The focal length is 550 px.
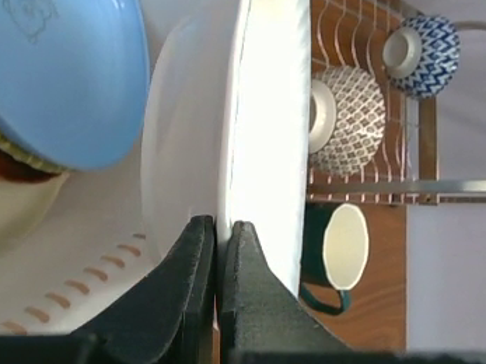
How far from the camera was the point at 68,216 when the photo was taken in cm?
36.1

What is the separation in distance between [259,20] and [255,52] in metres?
0.01

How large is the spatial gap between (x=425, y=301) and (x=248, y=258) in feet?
2.93

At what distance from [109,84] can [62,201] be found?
0.298 feet

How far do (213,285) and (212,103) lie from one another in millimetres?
56

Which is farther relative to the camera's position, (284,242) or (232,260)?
(284,242)

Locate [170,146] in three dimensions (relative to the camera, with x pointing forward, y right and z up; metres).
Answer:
(0.162, -0.021, 0.011)

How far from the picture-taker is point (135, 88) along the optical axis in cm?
36.9

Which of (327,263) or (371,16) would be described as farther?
(371,16)

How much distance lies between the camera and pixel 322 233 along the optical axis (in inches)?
19.90

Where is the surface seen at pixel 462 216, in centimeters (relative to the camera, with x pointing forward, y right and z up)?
(89.2, 36.1, -5.6)

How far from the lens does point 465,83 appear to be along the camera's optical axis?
2.927 ft

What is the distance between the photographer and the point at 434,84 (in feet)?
2.29

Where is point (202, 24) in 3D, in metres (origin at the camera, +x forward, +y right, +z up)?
(0.164, -0.012, 0.048)

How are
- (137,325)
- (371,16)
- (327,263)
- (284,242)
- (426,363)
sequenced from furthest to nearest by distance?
(371,16) > (327,263) > (284,242) > (137,325) > (426,363)

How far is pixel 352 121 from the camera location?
511 mm

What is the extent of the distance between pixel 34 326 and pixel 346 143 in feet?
1.12

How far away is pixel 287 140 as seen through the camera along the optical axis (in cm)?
25.6

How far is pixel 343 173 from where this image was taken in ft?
1.78

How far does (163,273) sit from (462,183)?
34.9 centimetres

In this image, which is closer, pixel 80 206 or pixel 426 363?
pixel 426 363

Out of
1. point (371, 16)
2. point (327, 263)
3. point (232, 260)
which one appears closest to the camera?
point (232, 260)

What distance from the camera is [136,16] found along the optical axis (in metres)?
0.38
